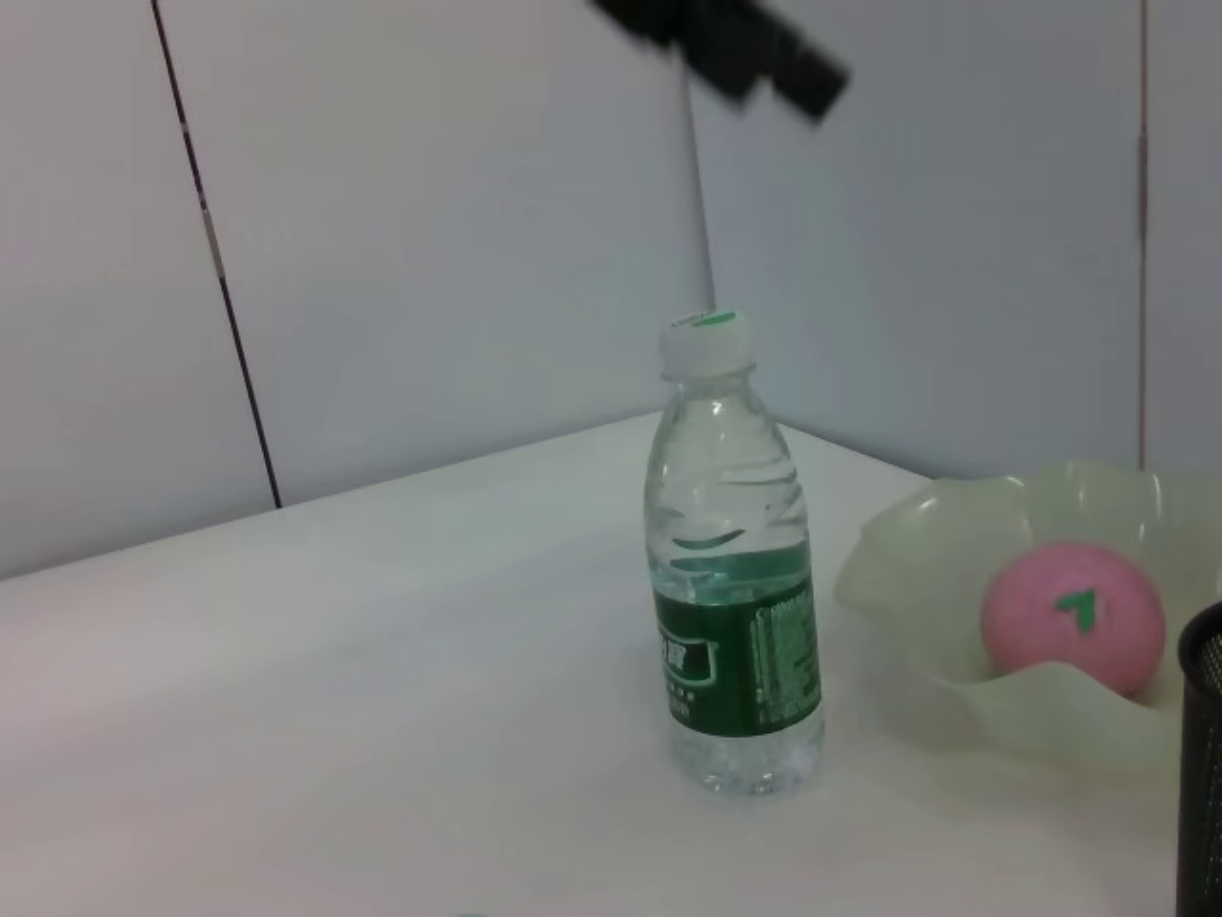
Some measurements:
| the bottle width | 5.8 cm |
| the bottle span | 17.7 cm |
